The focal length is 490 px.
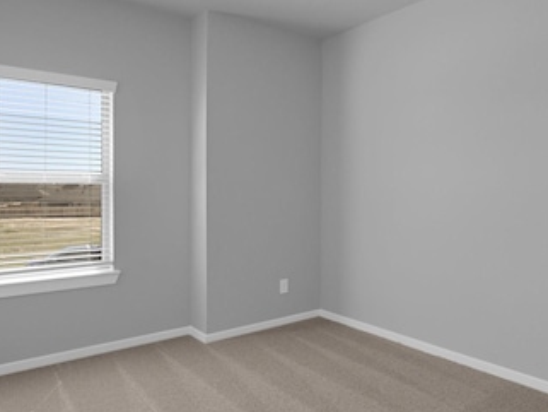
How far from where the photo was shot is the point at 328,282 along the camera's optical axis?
14.7 ft

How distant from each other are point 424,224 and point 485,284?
641 millimetres

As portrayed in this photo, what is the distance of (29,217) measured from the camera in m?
3.53

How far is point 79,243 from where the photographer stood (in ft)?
12.2

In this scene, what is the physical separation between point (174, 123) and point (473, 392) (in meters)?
2.89

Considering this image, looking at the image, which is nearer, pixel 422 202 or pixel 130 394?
pixel 130 394

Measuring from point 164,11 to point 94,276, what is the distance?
207 centimetres

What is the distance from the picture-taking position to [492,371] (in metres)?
3.06

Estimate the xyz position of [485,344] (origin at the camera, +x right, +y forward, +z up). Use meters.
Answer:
(1.40, 3.12, -0.91)

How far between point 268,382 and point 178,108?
2217mm

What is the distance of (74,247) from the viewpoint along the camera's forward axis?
371 centimetres

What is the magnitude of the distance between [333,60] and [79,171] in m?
2.31

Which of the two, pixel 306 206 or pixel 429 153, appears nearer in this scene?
pixel 429 153

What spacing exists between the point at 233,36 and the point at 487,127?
6.95 feet

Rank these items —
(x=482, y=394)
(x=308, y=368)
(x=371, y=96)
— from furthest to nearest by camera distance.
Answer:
(x=371, y=96), (x=308, y=368), (x=482, y=394)

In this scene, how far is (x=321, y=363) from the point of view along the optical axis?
3.37m

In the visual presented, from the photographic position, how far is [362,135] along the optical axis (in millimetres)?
4090

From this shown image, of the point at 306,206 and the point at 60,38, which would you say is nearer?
the point at 60,38

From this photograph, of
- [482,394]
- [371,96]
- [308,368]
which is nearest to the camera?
[482,394]

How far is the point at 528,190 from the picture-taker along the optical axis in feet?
9.36

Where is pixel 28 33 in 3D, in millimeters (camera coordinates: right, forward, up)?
(-1584, 3419, 1127)

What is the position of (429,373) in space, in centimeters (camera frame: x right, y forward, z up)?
(102, 312, -109)

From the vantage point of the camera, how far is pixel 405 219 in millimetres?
3709
